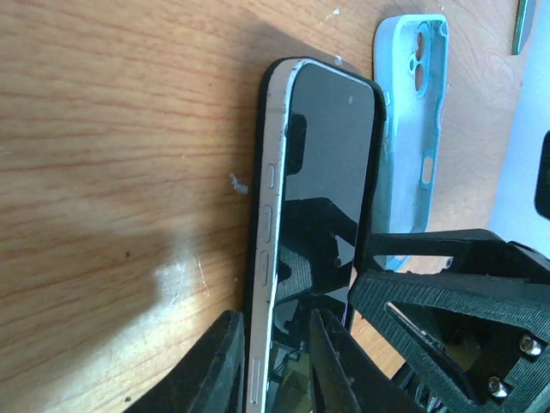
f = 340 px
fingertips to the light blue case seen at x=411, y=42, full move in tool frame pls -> right: 74 mm, up: 77 mm, forward: 135 mm
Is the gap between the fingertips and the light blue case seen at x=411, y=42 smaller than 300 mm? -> yes
